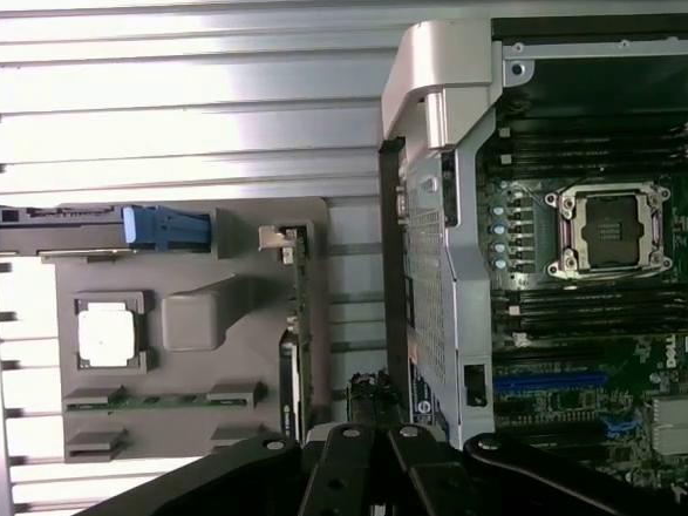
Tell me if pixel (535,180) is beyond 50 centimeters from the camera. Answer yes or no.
no
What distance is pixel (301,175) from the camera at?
37.6 centimeters
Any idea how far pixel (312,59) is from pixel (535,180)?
20.2 centimeters
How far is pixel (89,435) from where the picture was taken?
36.5 centimeters
